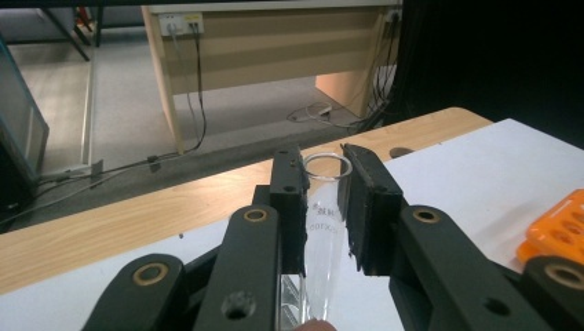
Does the camera see the surface at column 565, row 134 at a greater distance than the surface at column 420, row 55? Return JSON. -> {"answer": false}
Estimate the distance between the camera and the surface at column 172, row 93. Give it in m. Return JSON. -> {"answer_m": 1.40}
From this vantage point, how far off is the surface at column 124, row 305? Give it in m. Return JSON. -> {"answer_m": 0.05}
Please verify whether the lens is less than 0.87 m from the surface at column 84, row 116. Return JSON. -> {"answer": false}
Which is farther out, the surface at column 537, row 237 or the surface at column 318, row 80? Return JSON. -> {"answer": "surface at column 318, row 80"}
What's the length of the vector from the surface at column 318, row 80 to the surface at column 565, row 134? Give it in m. Return JSON. -> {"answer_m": 1.62}
